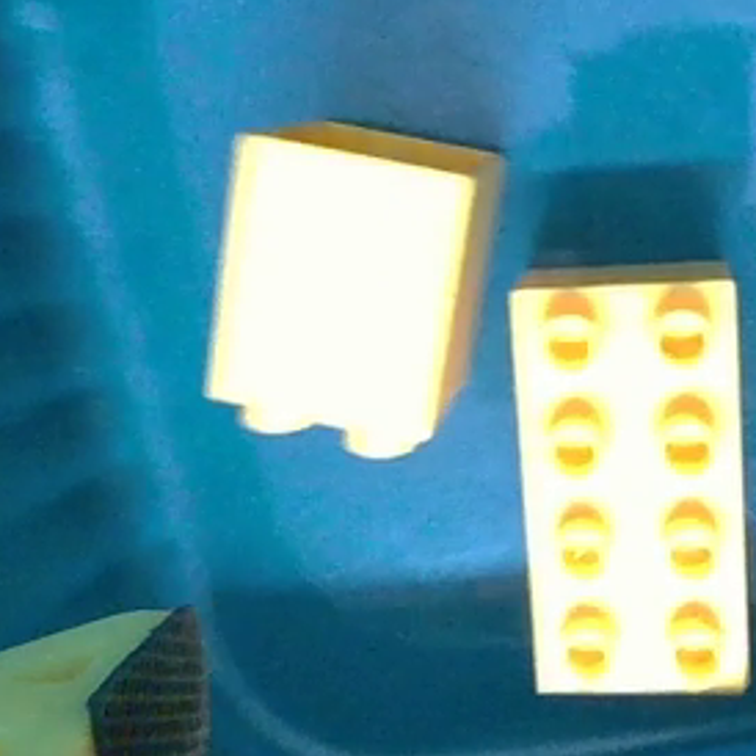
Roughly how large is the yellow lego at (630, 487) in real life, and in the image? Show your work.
Real size ≈ 6.5 cm
Edges: (622, 267), (639, 692)
Apparent size = sqrt((639 - 622)^2 + (692 - 267)^2) = 425 px
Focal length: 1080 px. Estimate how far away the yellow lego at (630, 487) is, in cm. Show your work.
Depth = focal length * real size / apparent size = 1080 * 6.5 / 425 = 16.5 cm
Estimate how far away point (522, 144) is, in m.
0.174
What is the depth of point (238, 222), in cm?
15.0
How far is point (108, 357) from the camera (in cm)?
18.8
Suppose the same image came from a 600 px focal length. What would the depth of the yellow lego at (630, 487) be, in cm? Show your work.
Depth = focal length * real size / apparent size = 600 * 6.5 / 425 = 9.2 cm
